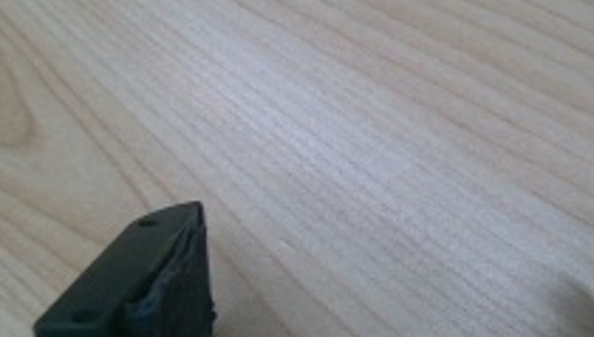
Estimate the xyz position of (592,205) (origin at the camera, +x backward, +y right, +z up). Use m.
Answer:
(-0.113, 0.057, -0.007)

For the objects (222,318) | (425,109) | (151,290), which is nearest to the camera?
(151,290)

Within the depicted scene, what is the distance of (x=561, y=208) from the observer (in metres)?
0.114

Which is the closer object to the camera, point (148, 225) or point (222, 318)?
point (148, 225)

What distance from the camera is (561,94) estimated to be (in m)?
0.128

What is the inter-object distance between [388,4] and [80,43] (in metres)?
0.071

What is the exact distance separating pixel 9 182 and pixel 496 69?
0.103 metres

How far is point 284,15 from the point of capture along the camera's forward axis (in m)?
0.146

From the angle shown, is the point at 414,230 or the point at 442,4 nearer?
the point at 414,230

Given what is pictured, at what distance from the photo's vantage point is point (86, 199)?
0.123 metres

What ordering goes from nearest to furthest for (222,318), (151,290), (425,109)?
(151,290), (222,318), (425,109)

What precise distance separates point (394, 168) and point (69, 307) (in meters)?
0.072

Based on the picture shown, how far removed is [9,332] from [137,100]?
2.06 inches

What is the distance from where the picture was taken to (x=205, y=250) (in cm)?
9.1

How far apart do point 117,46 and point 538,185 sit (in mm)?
97

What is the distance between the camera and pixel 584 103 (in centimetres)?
12.6

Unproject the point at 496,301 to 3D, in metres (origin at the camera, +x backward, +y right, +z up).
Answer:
(-0.105, 0.035, -0.023)

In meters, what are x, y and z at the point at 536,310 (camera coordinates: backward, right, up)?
(-0.103, 0.042, -0.025)

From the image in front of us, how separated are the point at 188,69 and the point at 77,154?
1.16 inches

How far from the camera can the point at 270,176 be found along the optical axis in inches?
4.83

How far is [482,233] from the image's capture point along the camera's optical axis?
0.368 ft

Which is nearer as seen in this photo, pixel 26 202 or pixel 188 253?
pixel 188 253

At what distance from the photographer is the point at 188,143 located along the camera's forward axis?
0.422 ft
